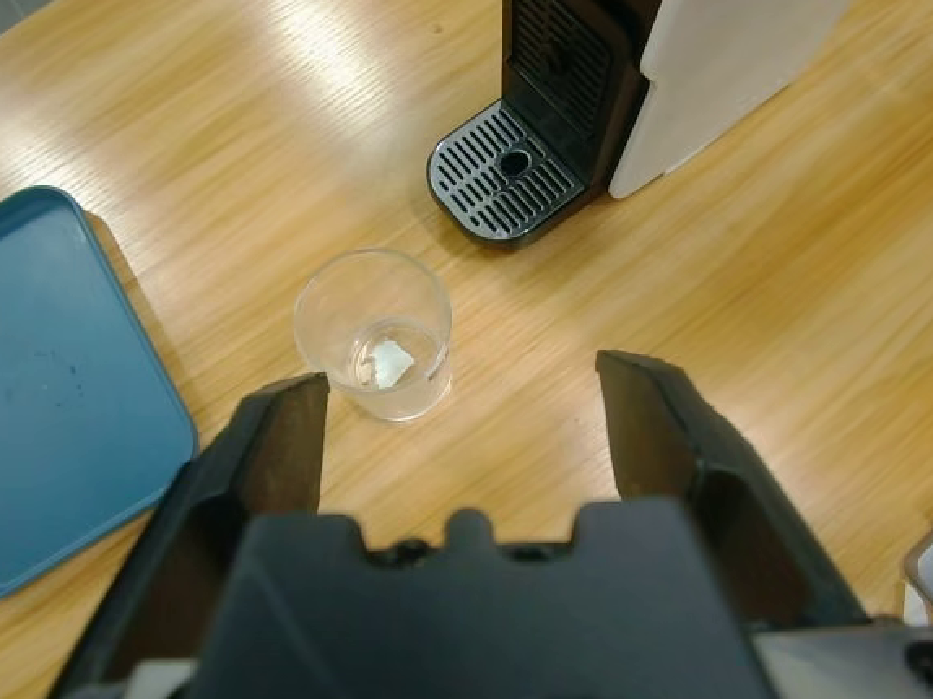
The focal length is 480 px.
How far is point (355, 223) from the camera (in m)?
0.318
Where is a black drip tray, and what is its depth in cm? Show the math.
Position in the image: (494, 176)
Endpoints: (451, 131), (541, 224)
Apparent size = sqrt((541 - 451)^2 + (224 - 131)^2) = 129 px
True size: about 8.3 cm
Distance = focal length * true size / apparent size = 480 * 8.3 / 129 = 30.9 cm
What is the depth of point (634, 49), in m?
0.202
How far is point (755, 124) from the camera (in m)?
0.326
